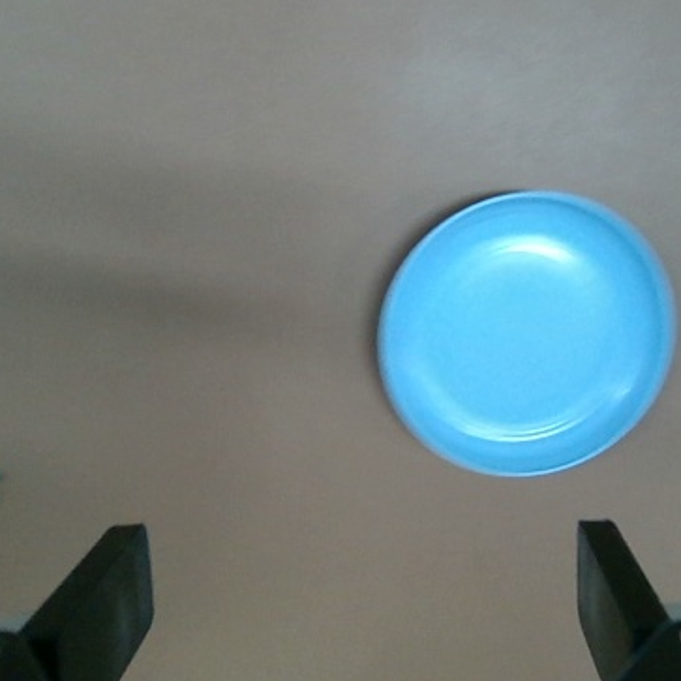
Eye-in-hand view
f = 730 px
How far must you still advance to be level with the blue plate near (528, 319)?
33.7 cm or so.
how much do we shift the wrist sideways to center the fingers on the blue plate
Approximately 9.3 cm right.
